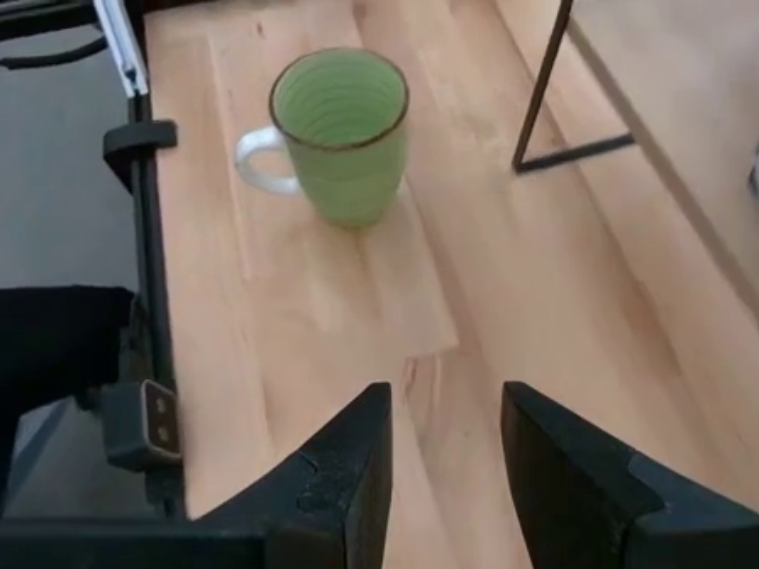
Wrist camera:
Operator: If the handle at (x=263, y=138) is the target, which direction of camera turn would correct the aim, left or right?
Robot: left
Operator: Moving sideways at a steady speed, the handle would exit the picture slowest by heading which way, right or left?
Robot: right
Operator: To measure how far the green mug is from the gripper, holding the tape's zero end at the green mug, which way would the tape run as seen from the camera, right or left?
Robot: right
